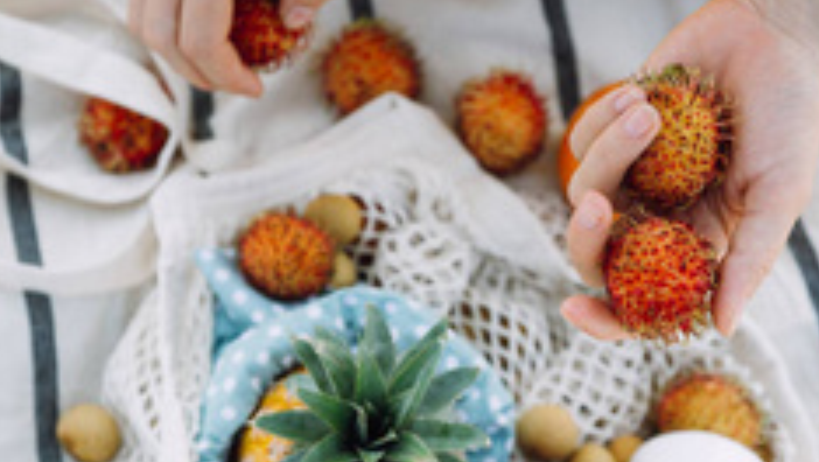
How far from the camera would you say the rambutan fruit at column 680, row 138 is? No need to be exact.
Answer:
Depth: 878 mm.
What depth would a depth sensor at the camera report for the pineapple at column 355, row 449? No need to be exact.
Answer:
Somewhere near 884 mm.
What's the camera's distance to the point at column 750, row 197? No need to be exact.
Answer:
Roughly 905 mm from the viewpoint.
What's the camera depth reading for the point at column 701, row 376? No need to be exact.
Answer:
Around 1021 mm.
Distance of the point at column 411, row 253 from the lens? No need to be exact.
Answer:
1021 mm, roughly.
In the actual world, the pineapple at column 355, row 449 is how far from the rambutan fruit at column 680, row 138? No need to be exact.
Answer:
roughly 185 mm
